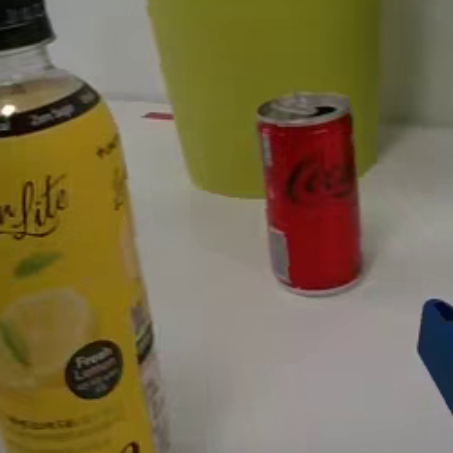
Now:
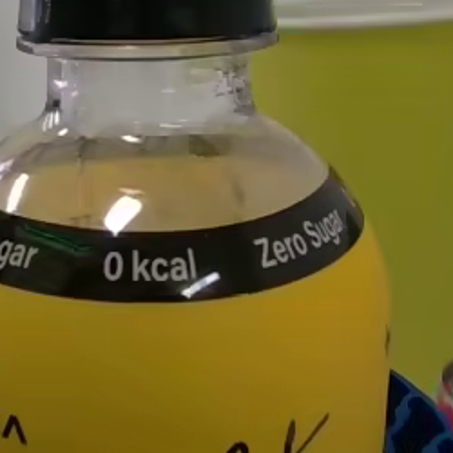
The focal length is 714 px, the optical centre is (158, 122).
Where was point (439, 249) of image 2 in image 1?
[286, 52]
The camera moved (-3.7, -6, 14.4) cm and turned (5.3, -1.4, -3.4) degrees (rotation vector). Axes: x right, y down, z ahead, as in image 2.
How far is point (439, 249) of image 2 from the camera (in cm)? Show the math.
Same point in image 1: (286, 52)
Lens distortion: small
Without the rotation = (286, 52) rotated by (-5.3, 1.4, 3.4) degrees = (305, 126)
Shift in x = 305 − 439 = -134 px
Pixels from centre = 305 − 158 = 147 px
Depth = (focal length × move right − pixels from centre × move ahead) ÷ shift = (714 × (-3.7) − 147 × 14.4) ÷ (-134) = (-2641.8 − 2116.8) ÷ (-134) = -4758.6 ÷ (-134) = 35.5 cm
